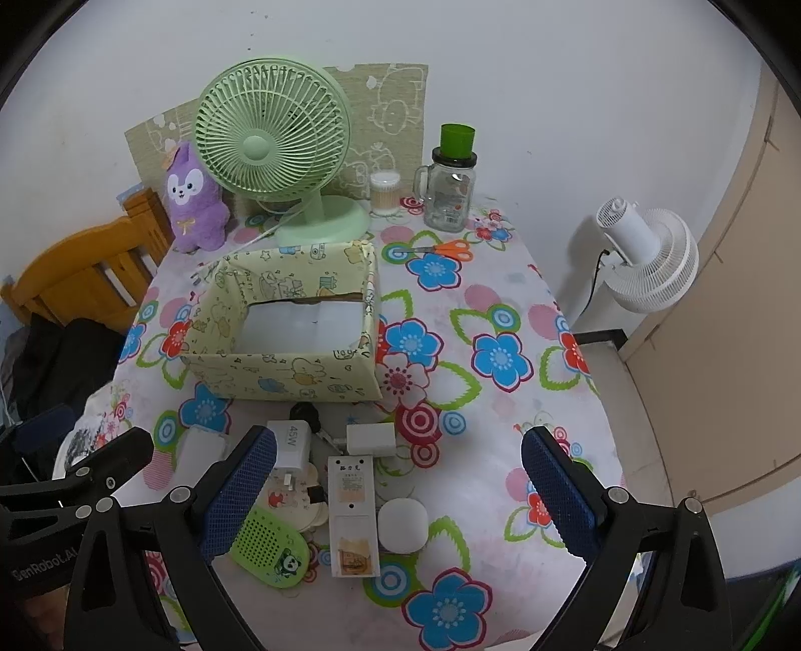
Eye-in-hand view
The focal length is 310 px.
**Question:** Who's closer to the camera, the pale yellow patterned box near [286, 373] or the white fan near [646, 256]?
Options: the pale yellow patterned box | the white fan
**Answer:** the pale yellow patterned box

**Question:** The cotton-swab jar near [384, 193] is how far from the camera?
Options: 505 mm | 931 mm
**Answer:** 505 mm

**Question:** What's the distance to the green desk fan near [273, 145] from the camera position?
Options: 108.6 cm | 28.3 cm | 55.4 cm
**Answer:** 28.3 cm

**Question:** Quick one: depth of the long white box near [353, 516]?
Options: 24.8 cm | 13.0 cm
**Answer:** 24.8 cm

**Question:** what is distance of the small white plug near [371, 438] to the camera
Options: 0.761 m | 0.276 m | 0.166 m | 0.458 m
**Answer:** 0.276 m

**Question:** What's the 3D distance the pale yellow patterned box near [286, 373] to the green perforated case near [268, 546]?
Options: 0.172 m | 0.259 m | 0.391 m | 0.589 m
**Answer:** 0.172 m

